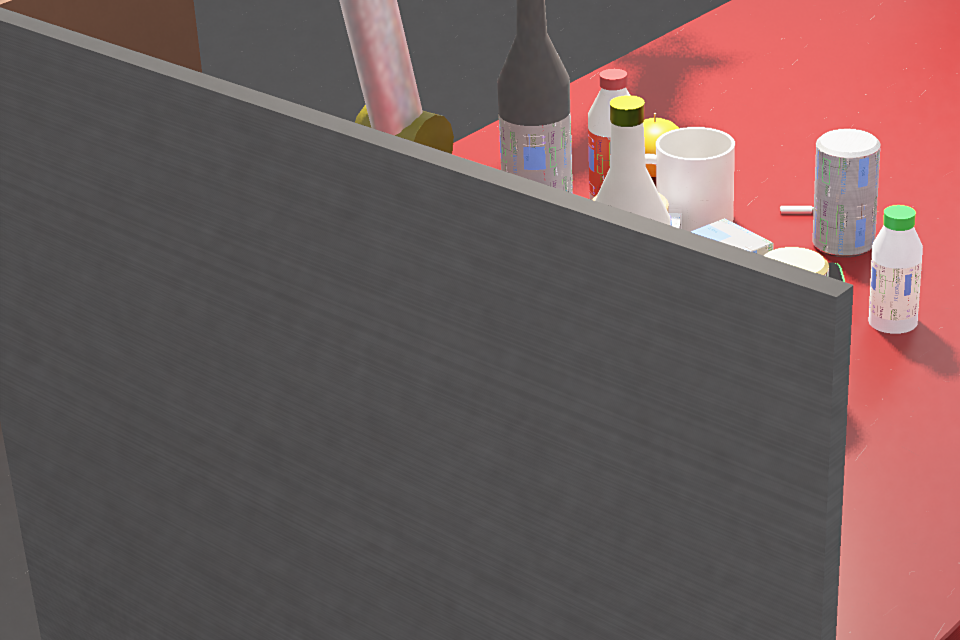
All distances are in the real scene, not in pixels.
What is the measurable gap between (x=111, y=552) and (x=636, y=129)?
0.676m

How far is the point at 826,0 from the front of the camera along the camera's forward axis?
2828mm

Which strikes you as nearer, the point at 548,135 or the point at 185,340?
the point at 185,340

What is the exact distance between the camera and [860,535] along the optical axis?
1734 millimetres

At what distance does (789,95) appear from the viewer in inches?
100.37

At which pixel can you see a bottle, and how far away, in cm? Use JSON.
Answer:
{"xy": [896, 273], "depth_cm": 199.4}

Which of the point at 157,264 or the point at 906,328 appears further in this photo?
the point at 906,328

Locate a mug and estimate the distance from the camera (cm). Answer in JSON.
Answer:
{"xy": [696, 175], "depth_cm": 219.5}

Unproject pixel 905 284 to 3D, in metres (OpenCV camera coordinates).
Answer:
(0.414, -0.035, 2.000)

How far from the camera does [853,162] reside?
211.2cm

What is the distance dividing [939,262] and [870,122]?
36.3 cm

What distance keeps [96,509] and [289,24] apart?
3.112 metres

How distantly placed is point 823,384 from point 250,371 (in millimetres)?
591

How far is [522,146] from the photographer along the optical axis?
2150mm

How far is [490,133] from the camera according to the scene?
2490 millimetres

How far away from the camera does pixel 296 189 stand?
1597 millimetres

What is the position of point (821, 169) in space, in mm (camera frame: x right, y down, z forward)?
(355, -156, 2135)

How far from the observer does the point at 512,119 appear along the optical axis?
7.022 ft

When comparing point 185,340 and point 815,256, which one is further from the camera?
point 815,256
